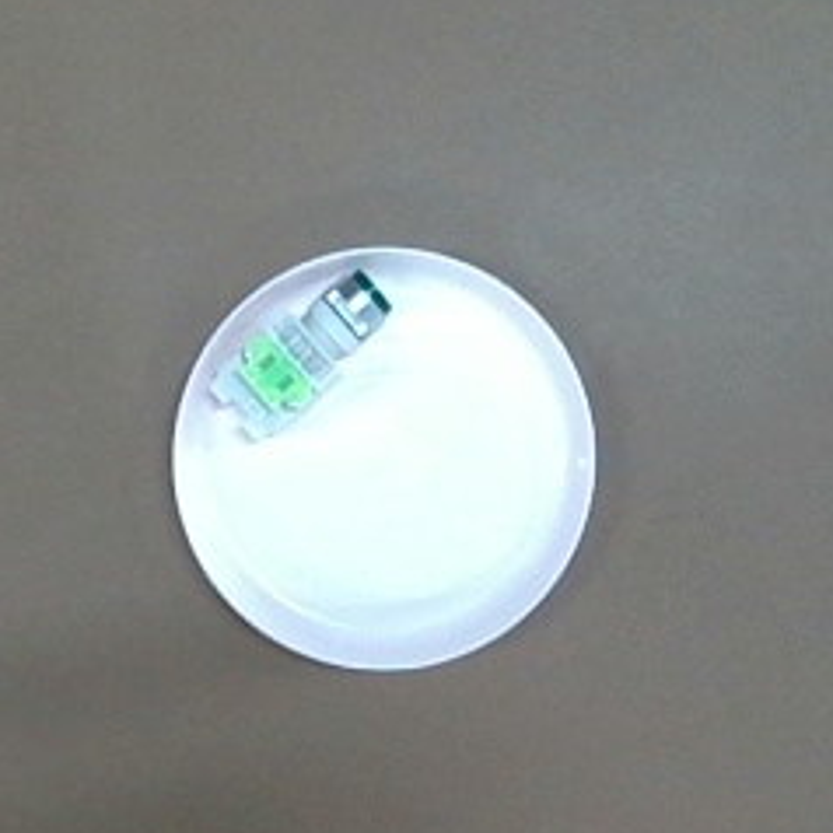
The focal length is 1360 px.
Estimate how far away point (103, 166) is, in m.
0.60
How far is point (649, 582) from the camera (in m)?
0.61
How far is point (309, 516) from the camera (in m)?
0.61
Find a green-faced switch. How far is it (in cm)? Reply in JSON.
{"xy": [278, 362], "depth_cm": 57.6}
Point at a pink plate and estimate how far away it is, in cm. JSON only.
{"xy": [418, 519], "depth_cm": 60.9}
